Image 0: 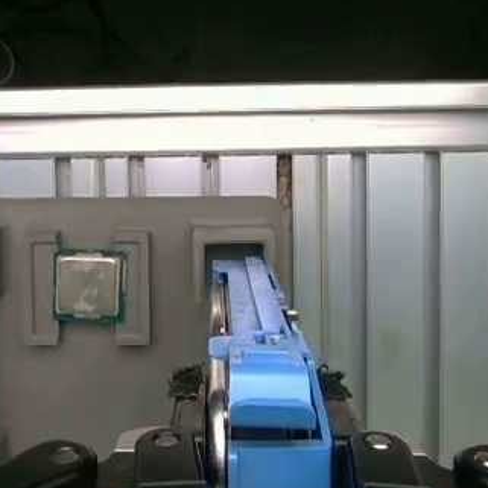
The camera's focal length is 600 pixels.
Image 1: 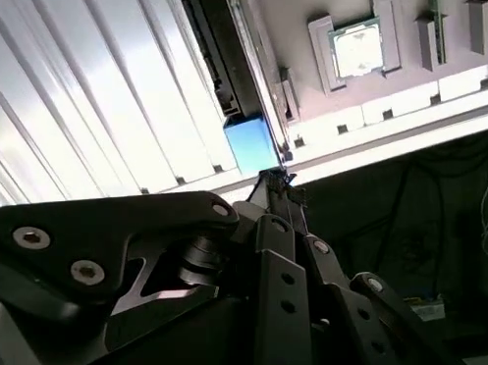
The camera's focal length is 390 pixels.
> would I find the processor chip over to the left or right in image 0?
left
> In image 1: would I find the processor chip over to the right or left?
right
